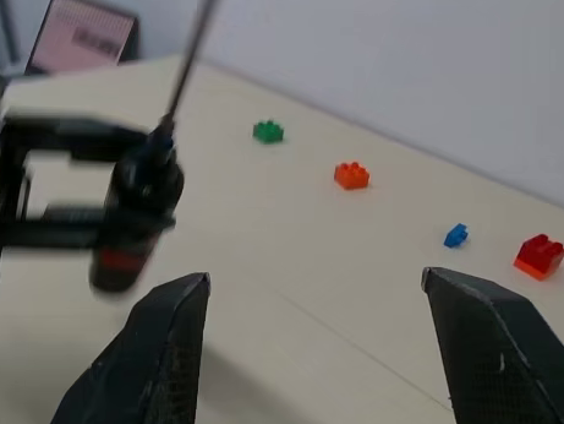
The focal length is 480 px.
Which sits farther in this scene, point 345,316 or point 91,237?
point 345,316

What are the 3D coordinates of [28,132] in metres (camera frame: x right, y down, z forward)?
(-0.103, -0.032, 0.196)

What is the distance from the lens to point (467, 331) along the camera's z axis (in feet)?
0.265

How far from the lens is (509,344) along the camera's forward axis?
0.068 m

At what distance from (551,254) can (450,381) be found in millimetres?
450

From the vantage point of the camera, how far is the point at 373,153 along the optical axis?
69.4 cm

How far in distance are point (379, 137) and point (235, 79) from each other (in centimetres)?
30.8

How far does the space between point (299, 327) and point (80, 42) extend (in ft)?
3.336

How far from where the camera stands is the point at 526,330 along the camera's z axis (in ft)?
0.230

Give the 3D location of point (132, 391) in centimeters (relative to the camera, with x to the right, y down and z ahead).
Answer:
(-1.9, 2.3, 6.0)

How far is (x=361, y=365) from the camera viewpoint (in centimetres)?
36.0

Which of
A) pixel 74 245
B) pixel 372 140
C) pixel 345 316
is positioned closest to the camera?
pixel 74 245

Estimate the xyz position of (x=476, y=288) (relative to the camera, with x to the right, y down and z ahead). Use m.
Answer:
(0.034, 0.013, 0.083)

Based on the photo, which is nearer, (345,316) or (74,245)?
(74,245)

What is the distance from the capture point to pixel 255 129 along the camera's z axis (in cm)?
69.4

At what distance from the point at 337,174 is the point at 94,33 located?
0.791m

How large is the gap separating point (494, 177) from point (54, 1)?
110.3 centimetres

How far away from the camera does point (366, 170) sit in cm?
60.5

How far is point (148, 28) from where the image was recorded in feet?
3.408

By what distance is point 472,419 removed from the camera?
7.7 cm

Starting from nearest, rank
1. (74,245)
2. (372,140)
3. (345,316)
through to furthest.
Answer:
(74,245), (345,316), (372,140)

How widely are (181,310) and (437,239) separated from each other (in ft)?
1.582
